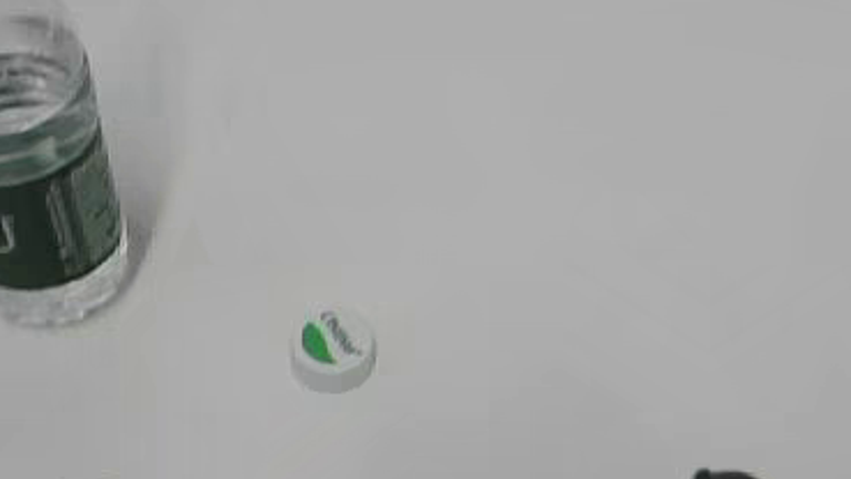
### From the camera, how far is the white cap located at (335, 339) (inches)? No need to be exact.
16

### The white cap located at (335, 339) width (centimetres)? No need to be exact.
3

